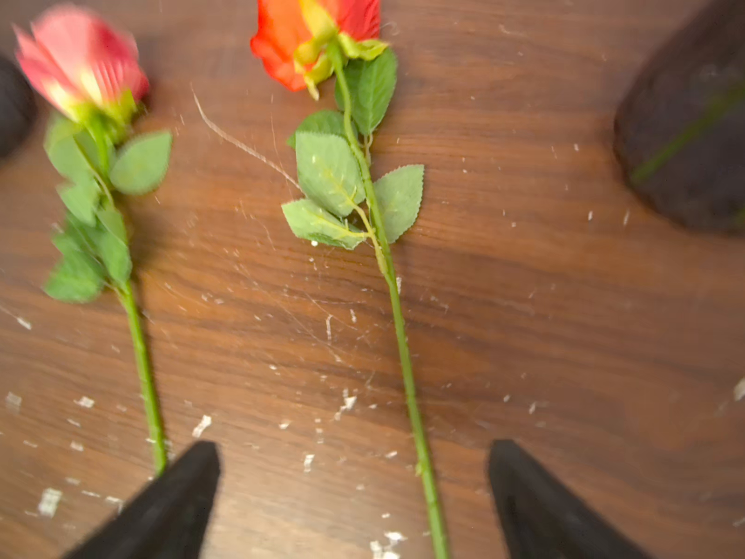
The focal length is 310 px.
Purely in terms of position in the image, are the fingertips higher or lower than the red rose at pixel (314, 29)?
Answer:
Lower.
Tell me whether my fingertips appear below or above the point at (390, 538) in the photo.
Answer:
Above.
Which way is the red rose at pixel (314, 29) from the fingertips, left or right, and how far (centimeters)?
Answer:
1.5 centimeters to the left.
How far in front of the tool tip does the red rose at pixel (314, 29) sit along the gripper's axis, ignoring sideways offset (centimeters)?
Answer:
17.0 centimeters.
